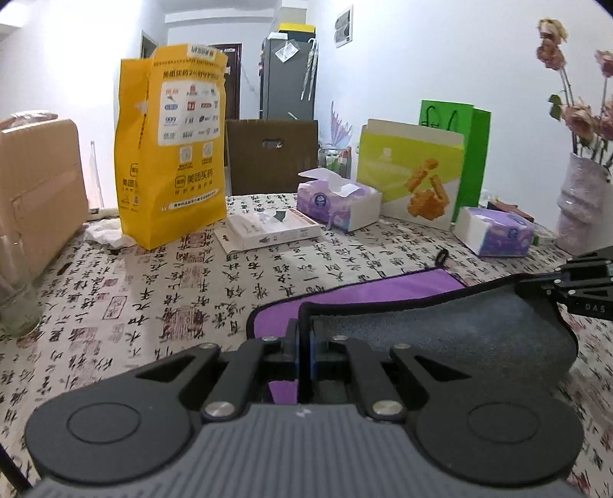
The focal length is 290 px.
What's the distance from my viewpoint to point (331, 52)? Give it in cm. 216.0 centimetres.
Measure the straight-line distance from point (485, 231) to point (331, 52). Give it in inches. 100.2 inches.
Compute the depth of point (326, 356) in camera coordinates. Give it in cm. 9.5 centimetres.
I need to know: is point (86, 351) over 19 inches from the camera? No.
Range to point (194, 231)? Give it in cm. 46.6 centimetres.
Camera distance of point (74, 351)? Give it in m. 0.209 metres.
